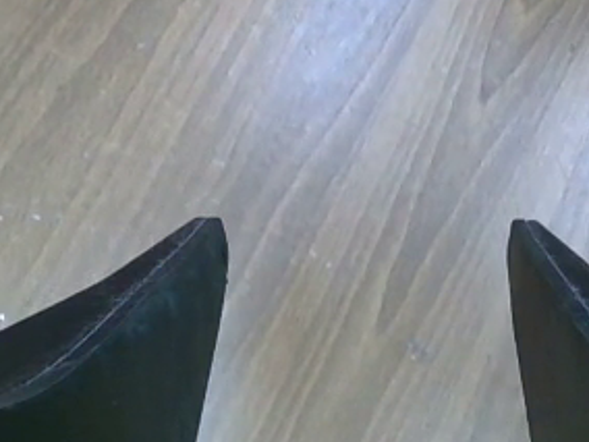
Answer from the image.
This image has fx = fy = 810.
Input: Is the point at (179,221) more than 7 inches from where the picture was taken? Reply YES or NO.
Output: YES
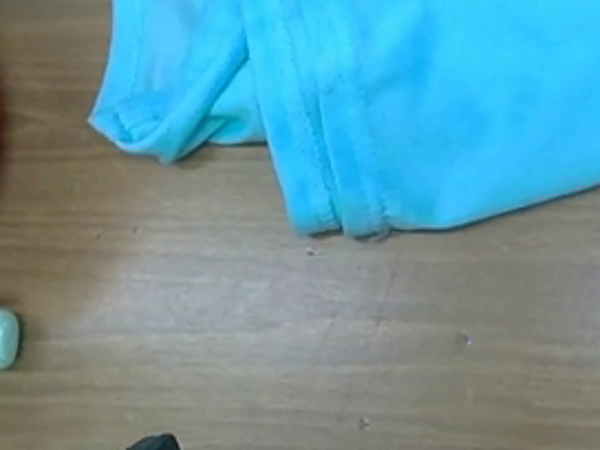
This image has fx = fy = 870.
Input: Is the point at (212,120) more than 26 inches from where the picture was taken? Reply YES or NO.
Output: NO
